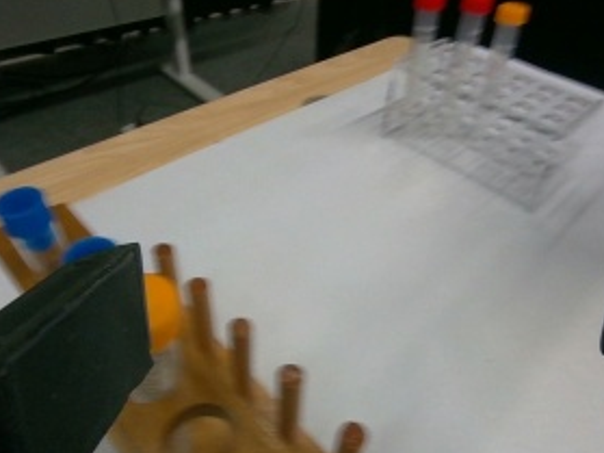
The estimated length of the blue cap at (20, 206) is 22 millimetres.
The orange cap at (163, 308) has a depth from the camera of 128 millimetres.
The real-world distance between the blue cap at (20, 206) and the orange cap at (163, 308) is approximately 74 millimetres.
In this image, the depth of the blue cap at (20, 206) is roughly 159 millimetres.
